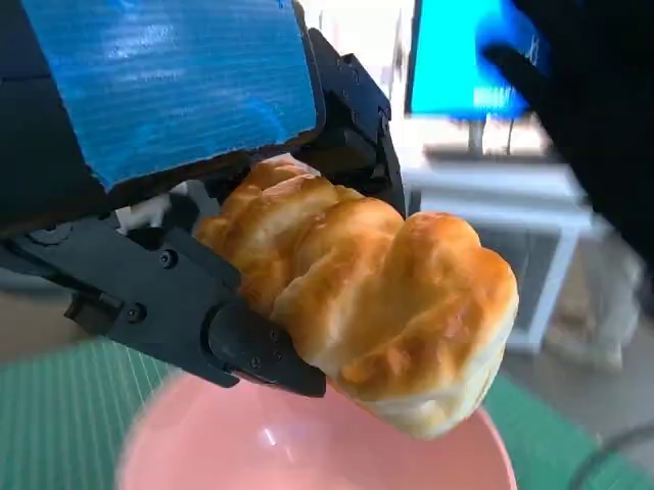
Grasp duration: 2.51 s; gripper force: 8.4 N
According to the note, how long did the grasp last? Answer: 2.51 s
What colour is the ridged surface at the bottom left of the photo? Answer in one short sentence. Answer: The ridged surface is green.
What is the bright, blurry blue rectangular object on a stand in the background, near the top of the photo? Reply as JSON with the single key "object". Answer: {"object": "screen"}
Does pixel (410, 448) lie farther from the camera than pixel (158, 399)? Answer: yes
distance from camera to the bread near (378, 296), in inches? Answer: The camera is separated from the bread near (378, 296) by 4.4 inches.
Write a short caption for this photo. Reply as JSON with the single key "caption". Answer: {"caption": "A black robotic gripper holds a golden-brown bread loaf above a pink bowl"}
